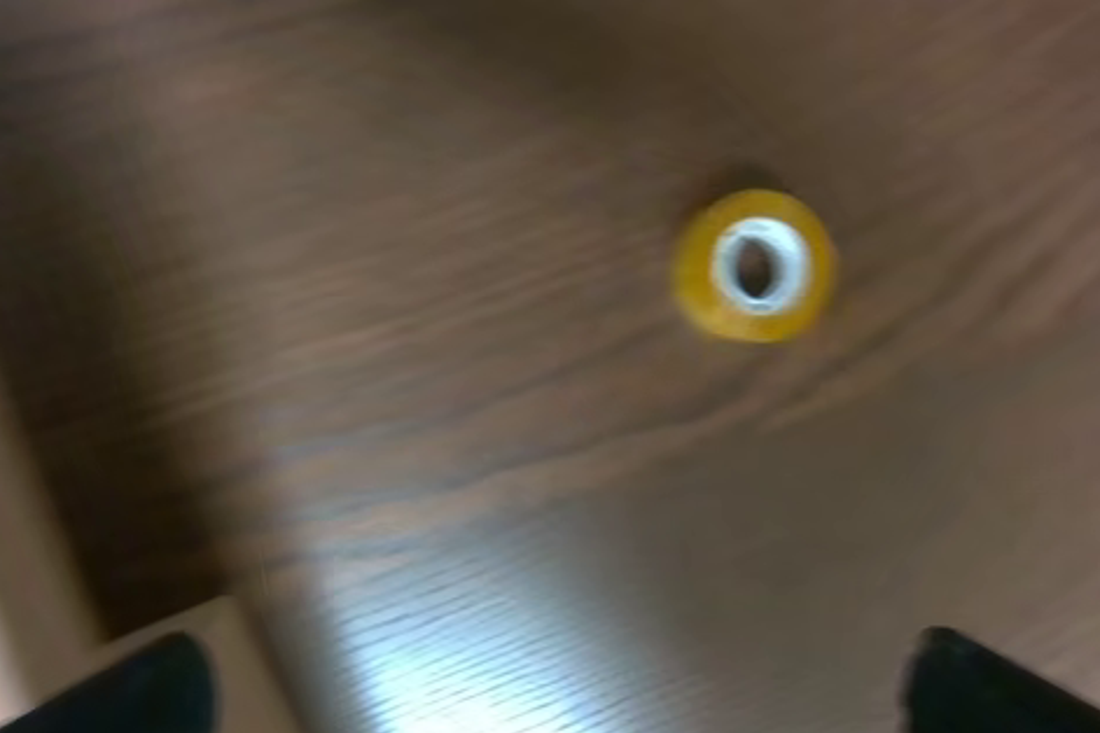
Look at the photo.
Query: how wide would u say the yellow tape roll at x=748, y=311 is
A. 0.031 m B. 0.116 m C. 0.060 m
Result: C
